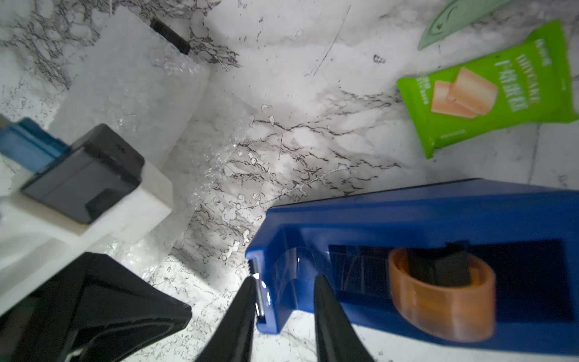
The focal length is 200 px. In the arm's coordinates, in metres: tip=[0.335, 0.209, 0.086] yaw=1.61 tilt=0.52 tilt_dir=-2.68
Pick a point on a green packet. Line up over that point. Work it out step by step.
Green packet: pixel (509, 88)
Where the gripper would land: (290, 273)
Gap right in the picture ≈ 0.124 m
Gap up in the picture ≈ 0.099 m
Picture right, in the arm's axes = (cos(yaw), sin(yaw)) = (cos(1.61), sin(1.61)) = (-0.039, 0.999)
Picture up, in the arm's axes = (-sin(yaw), cos(yaw)) = (-0.999, -0.039)
Move = gap right · picture right + gap up · picture up = 0.124 · (-0.039, 0.999) + 0.099 · (-0.999, -0.039) = (-0.104, 0.120) m
Target = tip + move = (0.335, 0.209) + (-0.104, 0.120) = (0.231, 0.329) m
Distance to move = √((-0.104)² + 0.120²) = 0.159 m
Lined up already (within 0.02 m)? 0.159 ≥ 0.02, so no
